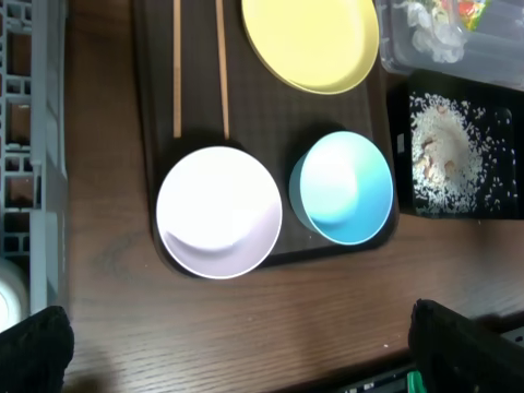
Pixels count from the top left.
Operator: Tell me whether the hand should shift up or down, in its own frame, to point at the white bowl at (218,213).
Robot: Down
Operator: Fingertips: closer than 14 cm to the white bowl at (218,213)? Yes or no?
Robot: No
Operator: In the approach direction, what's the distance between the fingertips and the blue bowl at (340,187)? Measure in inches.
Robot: 12.0 in
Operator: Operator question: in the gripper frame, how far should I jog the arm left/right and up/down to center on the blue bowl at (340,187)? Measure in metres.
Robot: 0.123 m to the right and 0.099 m down
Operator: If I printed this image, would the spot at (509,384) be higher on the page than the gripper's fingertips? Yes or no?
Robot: No
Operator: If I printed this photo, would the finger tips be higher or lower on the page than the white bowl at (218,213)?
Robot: Lower
